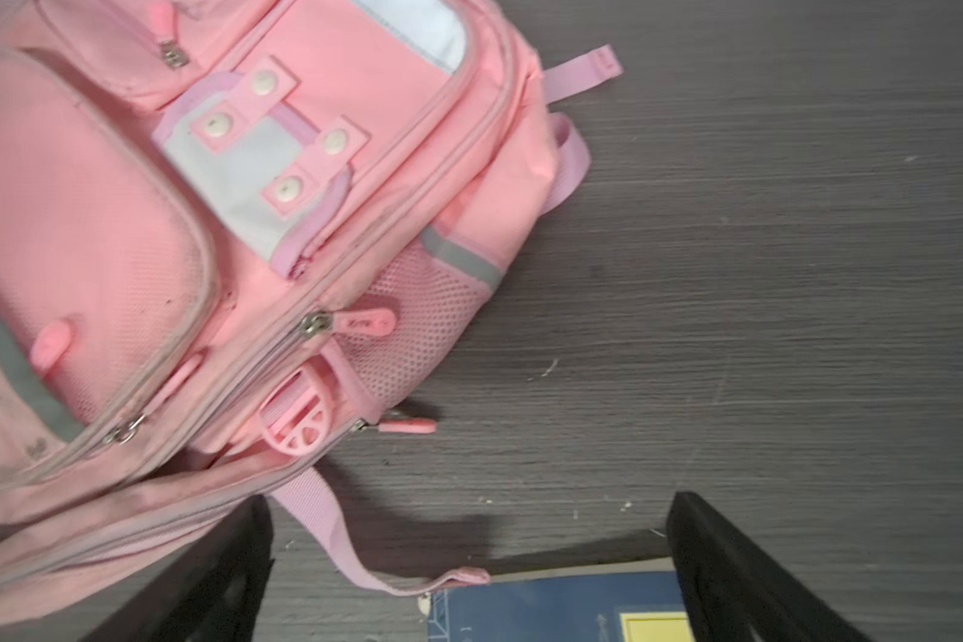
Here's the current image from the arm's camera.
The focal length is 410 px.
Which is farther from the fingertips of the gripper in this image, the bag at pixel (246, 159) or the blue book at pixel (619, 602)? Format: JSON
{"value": "bag"}
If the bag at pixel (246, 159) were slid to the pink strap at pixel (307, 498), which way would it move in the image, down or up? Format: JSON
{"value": "down"}
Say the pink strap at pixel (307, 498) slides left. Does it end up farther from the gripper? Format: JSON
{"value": true}
